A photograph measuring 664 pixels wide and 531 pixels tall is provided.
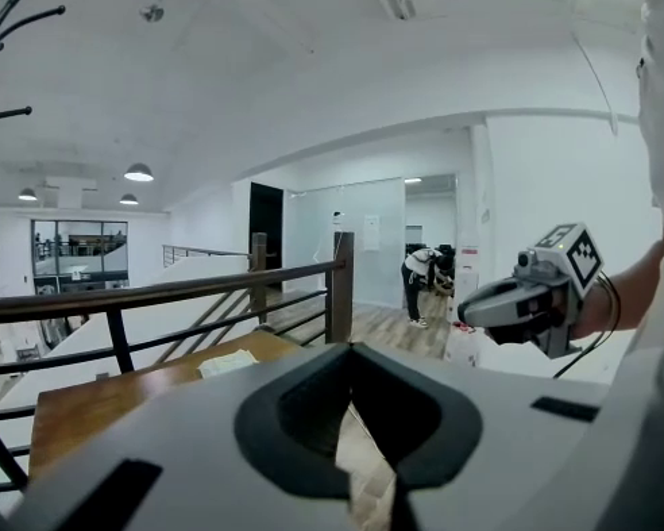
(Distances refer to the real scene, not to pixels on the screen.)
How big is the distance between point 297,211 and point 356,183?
161.8 centimetres

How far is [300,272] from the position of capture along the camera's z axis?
4.605ft

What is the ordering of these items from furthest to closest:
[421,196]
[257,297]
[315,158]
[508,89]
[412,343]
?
1. [421,196]
2. [315,158]
3. [257,297]
4. [412,343]
5. [508,89]

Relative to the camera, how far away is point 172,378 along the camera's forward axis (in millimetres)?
578

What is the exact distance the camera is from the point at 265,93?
2.214 metres

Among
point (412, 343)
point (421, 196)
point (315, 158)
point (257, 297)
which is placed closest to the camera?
point (412, 343)

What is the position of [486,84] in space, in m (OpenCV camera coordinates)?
(1.112, -1.285, 0.903)

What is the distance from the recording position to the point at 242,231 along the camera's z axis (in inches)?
142.28

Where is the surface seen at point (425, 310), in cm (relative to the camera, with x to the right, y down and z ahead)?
(165.4, 81.8, 341.5)

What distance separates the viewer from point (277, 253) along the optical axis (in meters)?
4.595

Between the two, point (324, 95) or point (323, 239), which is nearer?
point (324, 95)

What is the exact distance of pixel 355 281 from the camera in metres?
4.008

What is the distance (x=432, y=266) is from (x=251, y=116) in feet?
10.965

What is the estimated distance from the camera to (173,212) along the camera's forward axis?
5.479 meters

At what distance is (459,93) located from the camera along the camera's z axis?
3.389 ft

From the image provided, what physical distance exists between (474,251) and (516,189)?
1447 mm

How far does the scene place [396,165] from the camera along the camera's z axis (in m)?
3.292

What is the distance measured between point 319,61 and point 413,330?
11.923 ft

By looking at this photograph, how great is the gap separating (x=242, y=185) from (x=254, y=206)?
57.0 cm

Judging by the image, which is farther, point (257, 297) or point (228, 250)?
point (228, 250)

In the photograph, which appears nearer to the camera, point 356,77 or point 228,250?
point 356,77

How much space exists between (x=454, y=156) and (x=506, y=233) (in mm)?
2422

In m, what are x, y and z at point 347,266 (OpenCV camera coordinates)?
(0.146, 0.014, 1.922)
